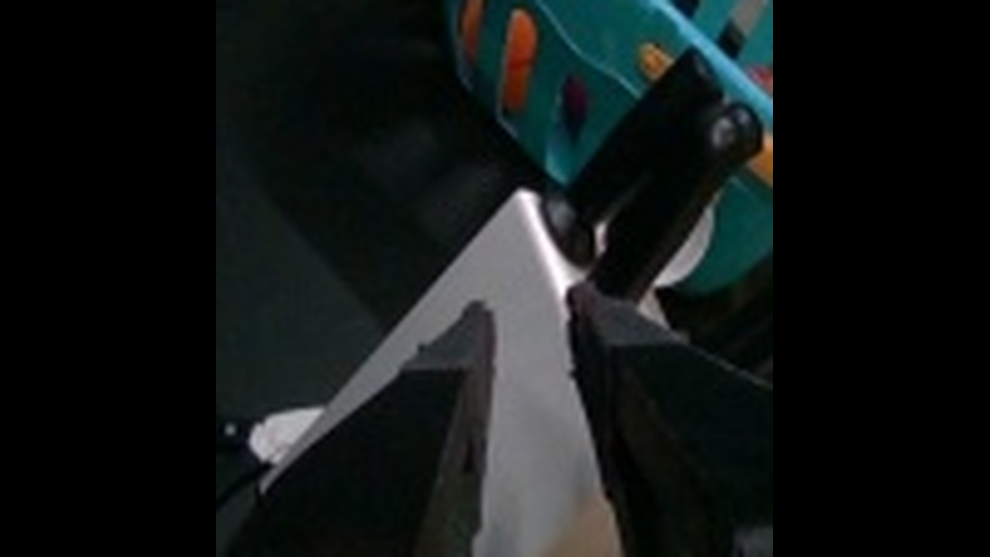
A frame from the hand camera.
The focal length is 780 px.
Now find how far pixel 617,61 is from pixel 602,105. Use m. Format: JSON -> {"result_m": 0.023}
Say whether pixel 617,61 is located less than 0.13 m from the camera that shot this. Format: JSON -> {"result": false}
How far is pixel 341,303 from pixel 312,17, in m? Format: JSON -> {"result_m": 0.129}
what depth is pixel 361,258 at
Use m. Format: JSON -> {"result_m": 0.342}
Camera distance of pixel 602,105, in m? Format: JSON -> {"result_m": 0.309}
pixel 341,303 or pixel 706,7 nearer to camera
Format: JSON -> {"result": "pixel 341,303"}
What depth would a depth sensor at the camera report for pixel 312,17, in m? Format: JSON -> {"result_m": 0.394}
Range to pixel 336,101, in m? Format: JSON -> {"result_m": 0.375}
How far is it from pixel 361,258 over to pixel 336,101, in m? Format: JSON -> {"result_m": 0.070}
